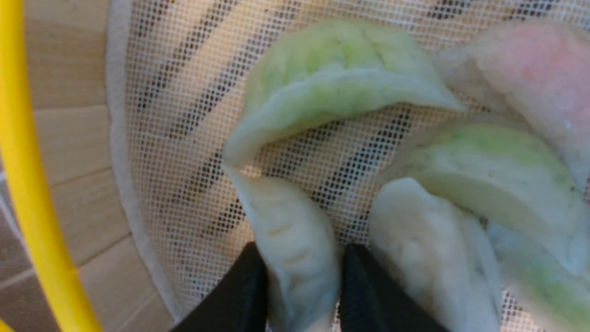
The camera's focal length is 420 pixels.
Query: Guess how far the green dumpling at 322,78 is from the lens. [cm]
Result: approximately 8.8 centimetres
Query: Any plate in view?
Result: no
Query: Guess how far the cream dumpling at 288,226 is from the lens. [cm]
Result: approximately 9.8 centimetres
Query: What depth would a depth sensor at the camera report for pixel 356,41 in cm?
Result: approximately 8.9 centimetres
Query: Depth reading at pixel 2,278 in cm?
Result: approximately 16.0 centimetres
